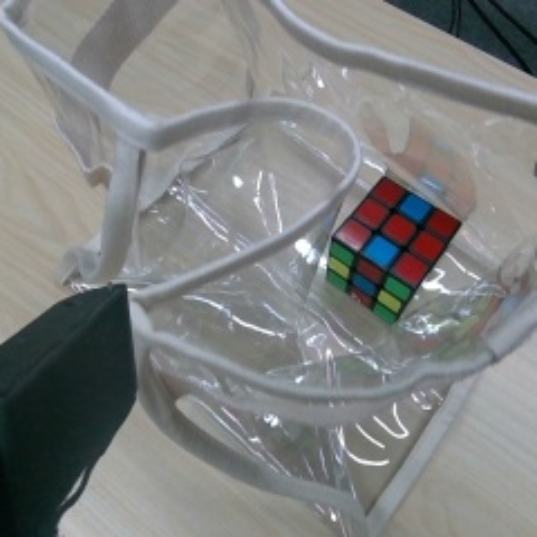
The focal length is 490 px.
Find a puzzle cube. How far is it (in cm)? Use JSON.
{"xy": [390, 240], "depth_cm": 28.7}
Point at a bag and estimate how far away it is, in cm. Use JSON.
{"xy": [305, 139], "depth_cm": 37.6}
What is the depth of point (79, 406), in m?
0.071
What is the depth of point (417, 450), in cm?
27.9
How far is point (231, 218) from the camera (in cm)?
34.3
